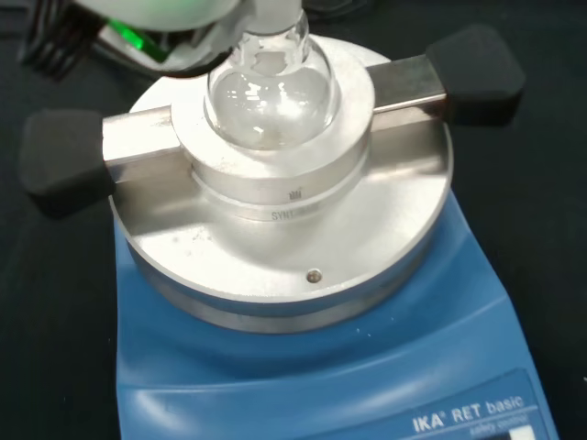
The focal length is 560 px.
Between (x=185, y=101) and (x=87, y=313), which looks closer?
(x=185, y=101)

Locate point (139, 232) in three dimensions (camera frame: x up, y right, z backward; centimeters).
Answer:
(-0.5, -6.2, -22.1)

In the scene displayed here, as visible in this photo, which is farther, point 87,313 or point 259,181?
point 87,313

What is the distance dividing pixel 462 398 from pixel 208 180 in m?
0.127

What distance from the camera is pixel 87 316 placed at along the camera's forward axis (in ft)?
0.979

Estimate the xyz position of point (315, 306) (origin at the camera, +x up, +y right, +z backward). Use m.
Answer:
(-0.032, 0.007, -0.211)

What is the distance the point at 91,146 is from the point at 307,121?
0.083 metres

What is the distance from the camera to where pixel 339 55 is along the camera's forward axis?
0.736ft

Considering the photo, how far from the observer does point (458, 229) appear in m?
0.249

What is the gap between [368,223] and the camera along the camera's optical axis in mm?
218

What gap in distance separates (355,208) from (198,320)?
80 mm

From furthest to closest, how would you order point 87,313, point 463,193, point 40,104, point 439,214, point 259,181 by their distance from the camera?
point 40,104 → point 463,193 → point 87,313 → point 439,214 → point 259,181

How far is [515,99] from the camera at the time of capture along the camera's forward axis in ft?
0.697

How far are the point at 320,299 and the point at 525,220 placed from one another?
168mm

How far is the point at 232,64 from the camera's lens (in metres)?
0.199

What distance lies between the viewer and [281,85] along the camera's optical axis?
0.651ft

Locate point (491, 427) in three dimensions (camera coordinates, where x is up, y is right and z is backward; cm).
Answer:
(-7.7, 7.2, -21.0)

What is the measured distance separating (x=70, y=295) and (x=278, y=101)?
0.177 metres

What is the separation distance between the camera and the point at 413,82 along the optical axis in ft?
0.727

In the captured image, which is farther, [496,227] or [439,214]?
[496,227]

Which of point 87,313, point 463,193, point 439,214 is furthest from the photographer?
point 463,193

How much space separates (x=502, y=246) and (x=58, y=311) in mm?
243

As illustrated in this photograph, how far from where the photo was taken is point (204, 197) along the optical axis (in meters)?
0.225
